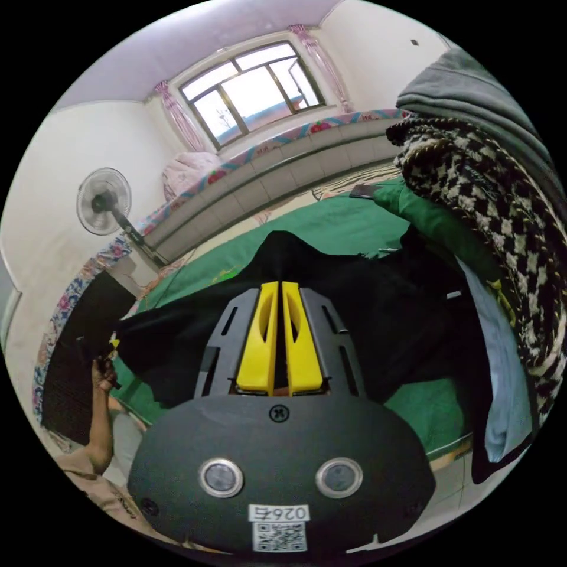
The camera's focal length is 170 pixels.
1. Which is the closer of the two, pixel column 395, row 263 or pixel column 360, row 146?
pixel column 395, row 263
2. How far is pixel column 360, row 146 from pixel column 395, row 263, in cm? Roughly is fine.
131
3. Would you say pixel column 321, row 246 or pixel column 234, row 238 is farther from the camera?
pixel column 234, row 238
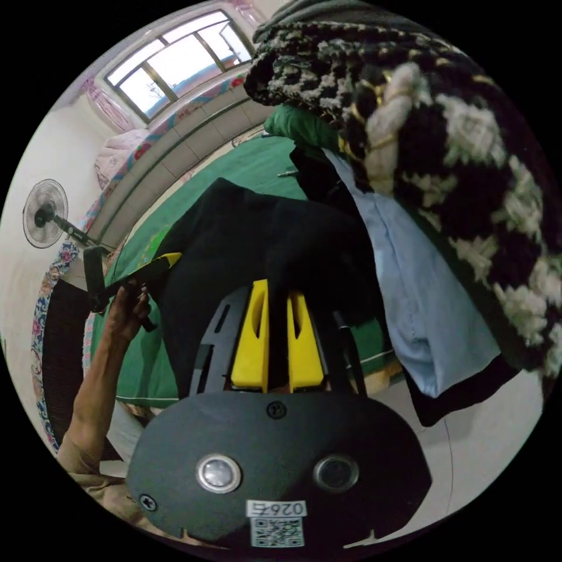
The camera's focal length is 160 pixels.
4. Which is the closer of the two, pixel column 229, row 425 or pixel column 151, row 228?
pixel column 229, row 425
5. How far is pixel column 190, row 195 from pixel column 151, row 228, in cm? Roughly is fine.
26
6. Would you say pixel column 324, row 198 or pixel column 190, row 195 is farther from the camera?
pixel column 190, row 195
